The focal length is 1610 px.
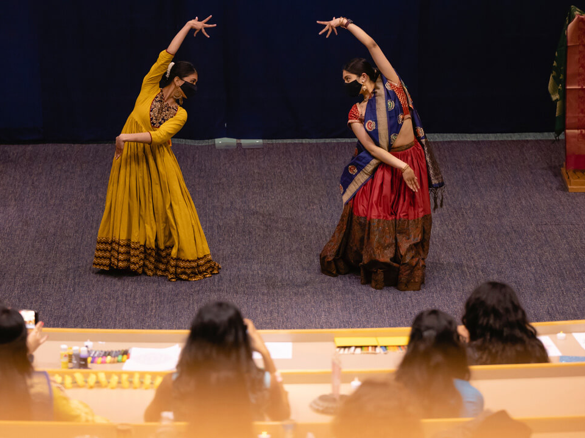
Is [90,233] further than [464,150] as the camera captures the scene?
No

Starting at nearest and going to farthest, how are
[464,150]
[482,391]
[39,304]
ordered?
1. [482,391]
2. [39,304]
3. [464,150]

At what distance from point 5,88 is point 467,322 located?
8.80m

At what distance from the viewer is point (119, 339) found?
5829 mm

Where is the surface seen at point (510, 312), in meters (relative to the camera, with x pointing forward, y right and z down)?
(5.07, 0.68, 0.30)

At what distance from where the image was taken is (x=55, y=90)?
1342cm

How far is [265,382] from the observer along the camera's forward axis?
4355mm

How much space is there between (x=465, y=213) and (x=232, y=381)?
6886 millimetres

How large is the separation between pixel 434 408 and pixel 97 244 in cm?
509

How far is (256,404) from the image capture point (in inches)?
167

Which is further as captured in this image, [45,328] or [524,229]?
[524,229]

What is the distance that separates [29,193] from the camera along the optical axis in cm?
1158

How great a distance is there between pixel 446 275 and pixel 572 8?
2904mm

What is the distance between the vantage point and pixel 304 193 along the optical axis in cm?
1164

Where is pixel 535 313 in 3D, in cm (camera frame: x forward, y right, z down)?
(839, 126, 49)

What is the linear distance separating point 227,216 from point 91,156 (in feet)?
8.17

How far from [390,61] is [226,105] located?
1.45 m

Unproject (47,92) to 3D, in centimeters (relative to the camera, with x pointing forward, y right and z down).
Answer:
(1342, -204, -105)

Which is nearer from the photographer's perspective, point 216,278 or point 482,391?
point 482,391

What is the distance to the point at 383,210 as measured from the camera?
8.67 m

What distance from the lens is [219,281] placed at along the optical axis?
910 centimetres

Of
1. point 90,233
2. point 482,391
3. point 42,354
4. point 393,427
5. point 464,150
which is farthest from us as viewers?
point 464,150

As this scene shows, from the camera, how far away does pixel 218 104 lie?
44.3ft
